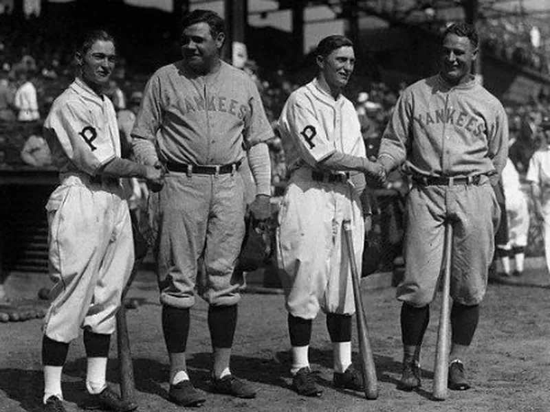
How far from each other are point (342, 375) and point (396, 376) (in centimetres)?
52

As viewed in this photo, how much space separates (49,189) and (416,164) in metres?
6.21

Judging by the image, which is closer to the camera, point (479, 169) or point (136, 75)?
point (479, 169)

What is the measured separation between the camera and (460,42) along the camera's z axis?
5.43 meters

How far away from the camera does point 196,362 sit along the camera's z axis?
6.41m

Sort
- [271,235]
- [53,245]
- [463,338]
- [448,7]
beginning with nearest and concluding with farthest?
[53,245] → [463,338] → [271,235] → [448,7]

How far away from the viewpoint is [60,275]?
15.8 feet

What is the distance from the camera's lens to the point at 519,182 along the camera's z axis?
41.6 feet

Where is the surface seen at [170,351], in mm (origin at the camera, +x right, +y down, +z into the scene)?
(-589, 821, 5258)

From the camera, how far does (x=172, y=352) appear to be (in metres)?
5.24

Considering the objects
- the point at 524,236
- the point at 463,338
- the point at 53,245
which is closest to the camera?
the point at 53,245

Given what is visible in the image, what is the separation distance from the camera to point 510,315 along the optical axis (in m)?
8.69

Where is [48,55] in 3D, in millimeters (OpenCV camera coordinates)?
(-5337, -3539, 22031)

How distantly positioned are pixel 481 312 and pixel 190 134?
4.68 meters

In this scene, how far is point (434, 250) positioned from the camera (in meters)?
5.51

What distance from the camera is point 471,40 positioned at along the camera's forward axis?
217 inches

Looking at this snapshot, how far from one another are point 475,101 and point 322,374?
1965mm

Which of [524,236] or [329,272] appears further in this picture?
[524,236]

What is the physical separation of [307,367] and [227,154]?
1.35m

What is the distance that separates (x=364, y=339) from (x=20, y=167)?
258 inches

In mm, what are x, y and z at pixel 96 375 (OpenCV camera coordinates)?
(-964, 919, 5051)

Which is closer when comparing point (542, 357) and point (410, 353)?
point (410, 353)

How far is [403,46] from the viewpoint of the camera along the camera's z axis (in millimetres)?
34219
